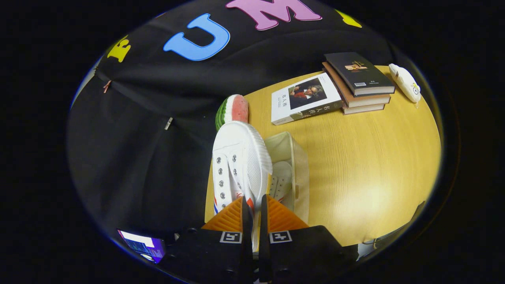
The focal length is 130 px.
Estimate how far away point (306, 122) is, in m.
0.444
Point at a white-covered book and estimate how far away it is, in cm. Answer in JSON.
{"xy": [303, 98], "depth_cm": 41.1}
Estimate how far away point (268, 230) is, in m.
0.076
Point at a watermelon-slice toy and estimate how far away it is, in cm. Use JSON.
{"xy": [233, 111], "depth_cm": 52.0}
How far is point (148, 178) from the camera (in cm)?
64.9
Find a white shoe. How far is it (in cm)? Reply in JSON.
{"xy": [238, 165], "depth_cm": 15.0}
